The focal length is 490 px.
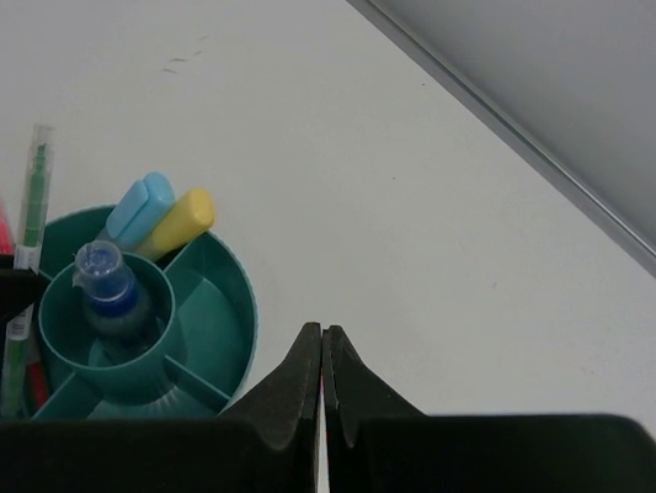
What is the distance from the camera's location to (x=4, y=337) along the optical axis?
24.9 cm

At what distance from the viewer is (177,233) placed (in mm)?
267

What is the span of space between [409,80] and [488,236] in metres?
0.193

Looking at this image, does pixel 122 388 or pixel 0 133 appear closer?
pixel 122 388

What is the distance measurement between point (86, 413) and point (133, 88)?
302mm

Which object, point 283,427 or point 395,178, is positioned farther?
point 395,178

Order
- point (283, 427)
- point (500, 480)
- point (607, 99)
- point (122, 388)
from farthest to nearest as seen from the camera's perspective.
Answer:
point (607, 99) > point (122, 388) > point (283, 427) > point (500, 480)

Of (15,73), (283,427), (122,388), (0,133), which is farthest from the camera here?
(15,73)

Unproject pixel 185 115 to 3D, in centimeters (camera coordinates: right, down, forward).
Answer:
(-12.9, -11.8, 44.2)

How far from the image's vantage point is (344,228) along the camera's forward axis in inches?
16.54

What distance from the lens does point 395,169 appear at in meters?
0.462

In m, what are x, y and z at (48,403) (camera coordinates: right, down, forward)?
(-0.133, 0.075, 0.226)

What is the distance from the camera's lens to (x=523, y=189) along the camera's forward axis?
1.583ft

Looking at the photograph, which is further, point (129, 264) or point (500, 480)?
point (129, 264)

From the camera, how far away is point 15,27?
45.0cm

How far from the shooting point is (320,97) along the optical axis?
0.486 meters

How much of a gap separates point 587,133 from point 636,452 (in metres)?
0.554

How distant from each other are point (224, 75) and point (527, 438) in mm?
489

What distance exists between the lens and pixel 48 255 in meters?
0.282

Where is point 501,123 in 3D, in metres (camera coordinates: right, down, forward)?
(0.191, -0.135, 0.536)

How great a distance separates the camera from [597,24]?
0.453 meters

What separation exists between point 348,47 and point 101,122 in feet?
0.869

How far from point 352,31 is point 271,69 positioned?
0.115m
